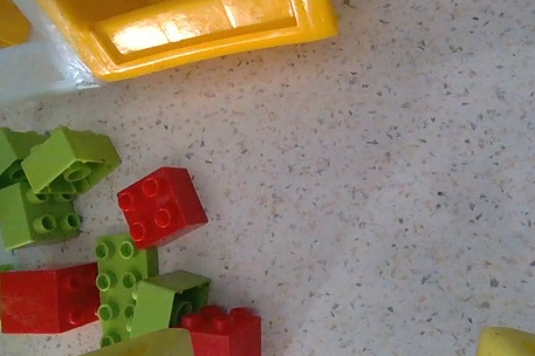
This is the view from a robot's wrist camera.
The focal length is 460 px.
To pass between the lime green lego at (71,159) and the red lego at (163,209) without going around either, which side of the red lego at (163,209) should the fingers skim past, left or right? left
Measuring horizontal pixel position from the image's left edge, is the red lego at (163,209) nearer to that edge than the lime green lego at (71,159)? no
